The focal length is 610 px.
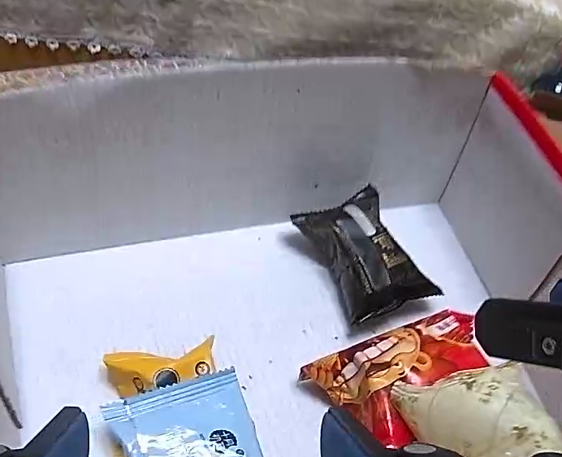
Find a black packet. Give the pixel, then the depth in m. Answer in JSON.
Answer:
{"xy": [367, 262], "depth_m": 0.316}

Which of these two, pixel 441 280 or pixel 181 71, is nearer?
pixel 181 71

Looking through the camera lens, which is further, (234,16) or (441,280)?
(234,16)

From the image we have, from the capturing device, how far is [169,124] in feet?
0.92

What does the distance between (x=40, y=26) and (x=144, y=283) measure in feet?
2.32

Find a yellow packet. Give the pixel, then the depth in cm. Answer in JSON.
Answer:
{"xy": [160, 367], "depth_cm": 25.9}

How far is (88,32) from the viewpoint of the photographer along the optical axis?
2.870 ft

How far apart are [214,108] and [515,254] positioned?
0.18 m

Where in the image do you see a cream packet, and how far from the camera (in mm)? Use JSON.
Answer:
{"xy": [481, 424], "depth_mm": 220}

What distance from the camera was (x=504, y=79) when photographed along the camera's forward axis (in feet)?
1.02

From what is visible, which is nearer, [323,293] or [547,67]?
[323,293]

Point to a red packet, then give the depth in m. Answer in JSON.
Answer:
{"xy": [383, 376], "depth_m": 0.264}

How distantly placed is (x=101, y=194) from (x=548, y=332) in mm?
220

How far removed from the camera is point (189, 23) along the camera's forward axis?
87.4 cm

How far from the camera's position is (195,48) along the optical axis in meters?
0.90

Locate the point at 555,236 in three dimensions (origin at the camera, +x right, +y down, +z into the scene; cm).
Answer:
(14.1, 0.2, 29.0)

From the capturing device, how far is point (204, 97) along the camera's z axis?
0.28m

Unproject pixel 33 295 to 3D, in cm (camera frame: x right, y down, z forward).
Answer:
(-12.9, 3.4, 29.9)

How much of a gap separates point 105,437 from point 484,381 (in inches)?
6.64

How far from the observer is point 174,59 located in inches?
35.98

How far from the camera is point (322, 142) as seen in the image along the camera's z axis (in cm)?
32.3
